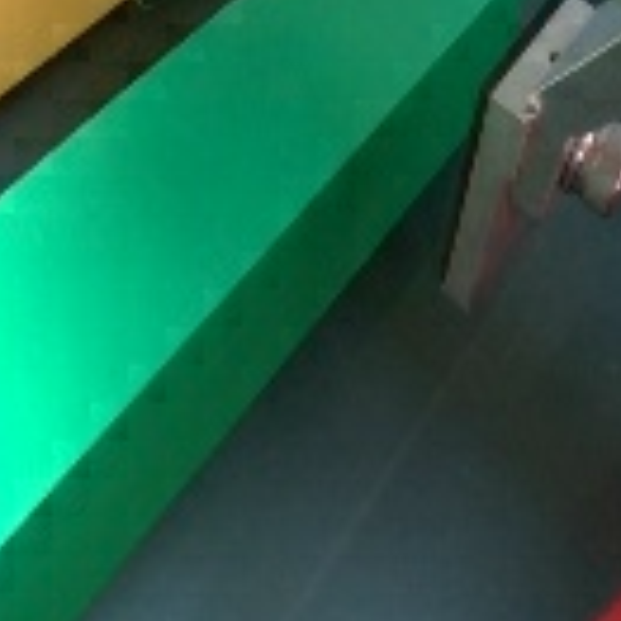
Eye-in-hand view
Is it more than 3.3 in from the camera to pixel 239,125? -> yes
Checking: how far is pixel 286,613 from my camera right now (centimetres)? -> That's 13 cm.
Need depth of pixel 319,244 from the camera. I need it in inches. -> Its depth is about 5 in.
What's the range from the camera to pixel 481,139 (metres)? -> Its depth is about 0.12 m.
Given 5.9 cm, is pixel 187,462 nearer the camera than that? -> no
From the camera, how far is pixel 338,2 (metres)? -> Looks like 0.15 m.
